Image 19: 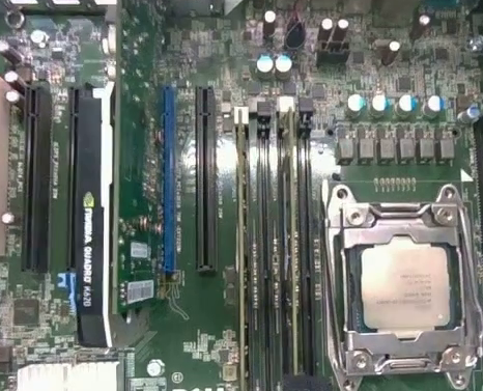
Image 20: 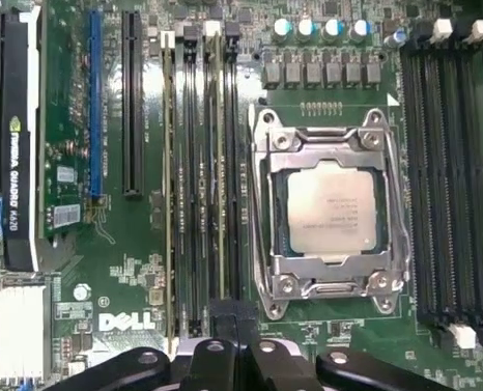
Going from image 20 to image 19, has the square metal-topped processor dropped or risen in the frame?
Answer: Dropped
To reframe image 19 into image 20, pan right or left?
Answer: Right
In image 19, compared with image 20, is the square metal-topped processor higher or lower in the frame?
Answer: Lower
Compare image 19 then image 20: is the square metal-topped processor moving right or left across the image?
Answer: Left
